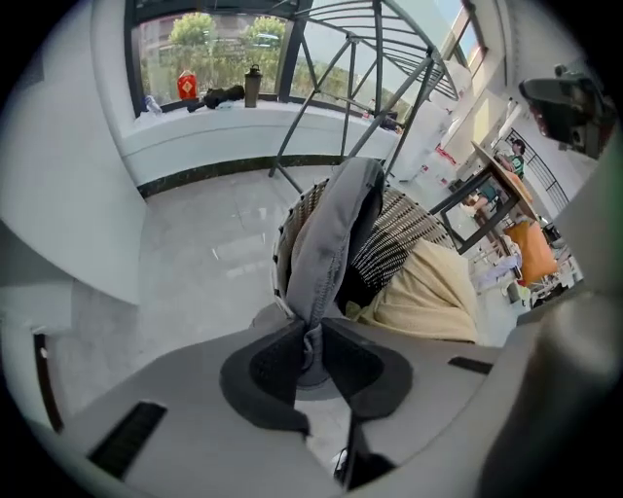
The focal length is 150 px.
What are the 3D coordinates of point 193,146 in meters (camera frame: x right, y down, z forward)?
(-0.626, -0.534, 0.550)

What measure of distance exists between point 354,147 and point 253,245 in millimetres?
591

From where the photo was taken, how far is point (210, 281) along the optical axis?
0.49m

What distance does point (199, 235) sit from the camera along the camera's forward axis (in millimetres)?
571

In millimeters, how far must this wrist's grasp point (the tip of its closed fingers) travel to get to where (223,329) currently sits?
486

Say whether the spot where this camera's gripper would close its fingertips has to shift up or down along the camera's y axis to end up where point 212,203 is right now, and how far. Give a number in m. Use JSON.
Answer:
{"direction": "up", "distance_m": 0.290}

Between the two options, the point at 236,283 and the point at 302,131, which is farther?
the point at 302,131

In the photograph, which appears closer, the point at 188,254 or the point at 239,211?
the point at 188,254

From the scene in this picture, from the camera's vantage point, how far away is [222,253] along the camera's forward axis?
1.854 ft

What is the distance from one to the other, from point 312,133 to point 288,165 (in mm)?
288

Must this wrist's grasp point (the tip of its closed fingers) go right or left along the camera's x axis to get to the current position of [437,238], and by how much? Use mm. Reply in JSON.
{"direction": "right", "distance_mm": 329}

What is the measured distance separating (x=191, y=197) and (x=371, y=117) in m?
1.61

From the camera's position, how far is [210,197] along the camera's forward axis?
0.69m

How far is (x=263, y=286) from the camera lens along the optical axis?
54.4 cm

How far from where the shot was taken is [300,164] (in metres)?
1.05

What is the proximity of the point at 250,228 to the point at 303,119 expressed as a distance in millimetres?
742

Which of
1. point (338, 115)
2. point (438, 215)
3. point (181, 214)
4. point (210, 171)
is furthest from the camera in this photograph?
point (438, 215)

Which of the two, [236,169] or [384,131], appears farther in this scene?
[384,131]

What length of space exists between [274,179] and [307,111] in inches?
19.18

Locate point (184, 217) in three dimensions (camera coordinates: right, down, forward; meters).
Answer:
(-0.642, -0.155, 0.592)

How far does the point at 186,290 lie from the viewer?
17.40 inches

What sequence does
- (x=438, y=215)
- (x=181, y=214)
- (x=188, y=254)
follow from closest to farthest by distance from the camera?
(x=188, y=254)
(x=181, y=214)
(x=438, y=215)

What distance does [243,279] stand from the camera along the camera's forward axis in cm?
53.6

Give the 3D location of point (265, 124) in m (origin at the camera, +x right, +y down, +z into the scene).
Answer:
(-0.269, -0.703, 0.664)

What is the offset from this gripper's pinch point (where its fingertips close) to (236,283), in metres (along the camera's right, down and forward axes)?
(-0.302, 0.082, 0.409)

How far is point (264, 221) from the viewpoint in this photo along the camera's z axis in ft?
2.31

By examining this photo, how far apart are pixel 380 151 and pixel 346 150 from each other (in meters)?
0.49
